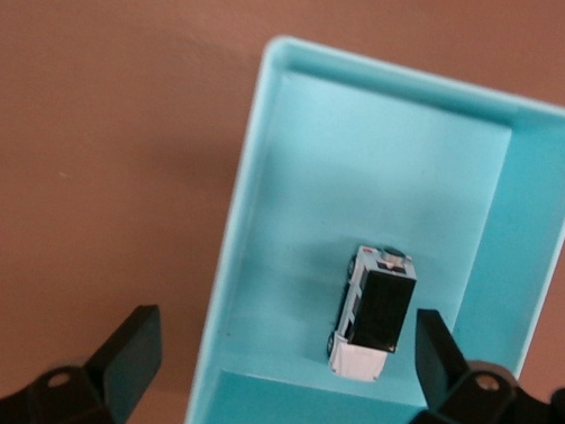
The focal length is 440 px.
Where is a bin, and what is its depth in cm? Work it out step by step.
Pixel: (543, 195)
Edges: (226, 230), (539, 309)
Size in the image = sqrt((539 - 226)^2 + (309 - 230)^2) = 323 px
Physical size: about 23.8 cm
Distance = focal length * physical size / size in the image = 440 * 23.8 / 323 = 32.4 cm
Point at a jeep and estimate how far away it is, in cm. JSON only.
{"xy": [374, 312], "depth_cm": 36.5}
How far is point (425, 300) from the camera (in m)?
0.42
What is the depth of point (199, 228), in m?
0.40
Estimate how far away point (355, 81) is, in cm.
37.3
